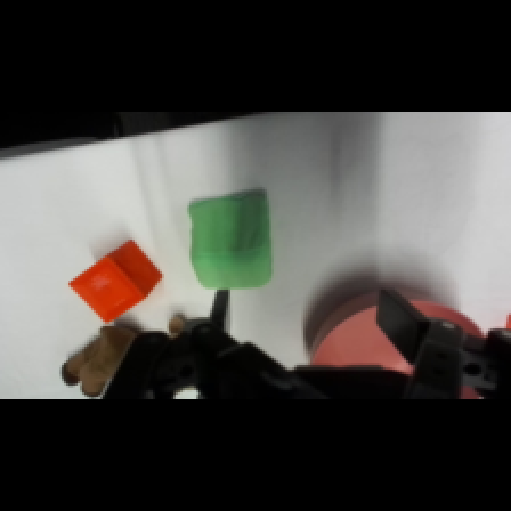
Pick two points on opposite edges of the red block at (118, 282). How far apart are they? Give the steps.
True size: about 5.2 cm
Opposite edges: (101, 260), (134, 303)
Size in the image = sqrt((134 - 101)^2 + (303 - 260)^2) = 54 px
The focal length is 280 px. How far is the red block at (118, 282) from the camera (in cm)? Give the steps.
Depth = focal length * true size / size in the image = 280 * 5.2 / 54 = 27.0 cm
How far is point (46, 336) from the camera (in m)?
0.359
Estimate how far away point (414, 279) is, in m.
0.306
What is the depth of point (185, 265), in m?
0.314
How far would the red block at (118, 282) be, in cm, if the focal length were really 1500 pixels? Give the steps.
Depth = focal length * true size / size in the image = 1500 * 5.2 / 54 = 144.4 cm
